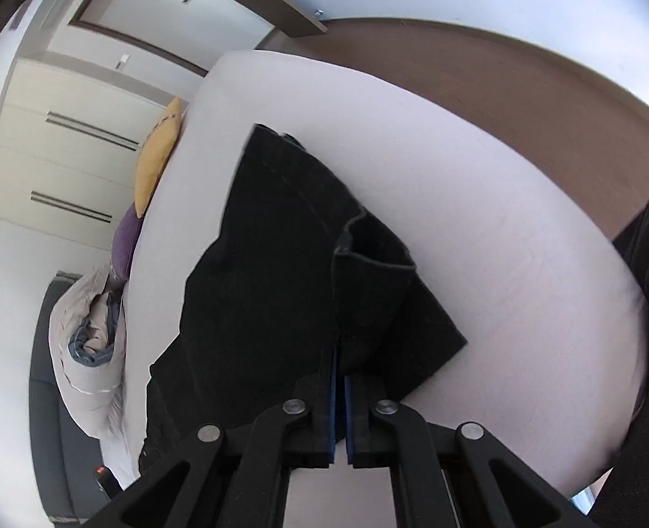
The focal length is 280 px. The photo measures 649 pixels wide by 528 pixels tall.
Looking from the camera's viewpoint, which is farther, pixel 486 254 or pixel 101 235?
pixel 101 235

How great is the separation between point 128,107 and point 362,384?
2804 mm

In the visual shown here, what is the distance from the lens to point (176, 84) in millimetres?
2229

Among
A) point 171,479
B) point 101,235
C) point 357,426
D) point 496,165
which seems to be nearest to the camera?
point 171,479

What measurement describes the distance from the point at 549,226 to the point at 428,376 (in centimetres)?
7.4

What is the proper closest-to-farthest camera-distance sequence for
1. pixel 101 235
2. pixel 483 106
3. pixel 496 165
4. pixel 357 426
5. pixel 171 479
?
1. pixel 171 479
2. pixel 357 426
3. pixel 496 165
4. pixel 483 106
5. pixel 101 235

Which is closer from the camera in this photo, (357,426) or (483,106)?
(357,426)

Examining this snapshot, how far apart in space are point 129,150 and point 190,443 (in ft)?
9.45

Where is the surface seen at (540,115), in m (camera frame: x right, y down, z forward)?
(0.652, -0.475, 0.576)

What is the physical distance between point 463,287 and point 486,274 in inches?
0.40

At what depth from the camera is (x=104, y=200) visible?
215.6 centimetres

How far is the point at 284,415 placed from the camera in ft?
0.23

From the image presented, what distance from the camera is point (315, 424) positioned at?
0.07 m

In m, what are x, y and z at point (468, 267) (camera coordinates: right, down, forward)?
(0.054, 0.001, 0.095)

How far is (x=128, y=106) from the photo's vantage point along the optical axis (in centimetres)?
172.3

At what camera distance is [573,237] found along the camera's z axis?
7.0 centimetres

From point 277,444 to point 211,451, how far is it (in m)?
0.02

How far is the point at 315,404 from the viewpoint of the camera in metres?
0.08

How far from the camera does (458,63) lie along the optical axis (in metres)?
0.82

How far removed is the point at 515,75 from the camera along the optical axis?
0.64 m

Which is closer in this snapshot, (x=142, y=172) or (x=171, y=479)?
(x=171, y=479)

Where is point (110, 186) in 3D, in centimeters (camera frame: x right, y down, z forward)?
(-214.8, -80.4, 211.3)

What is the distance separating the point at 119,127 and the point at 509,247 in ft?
9.42
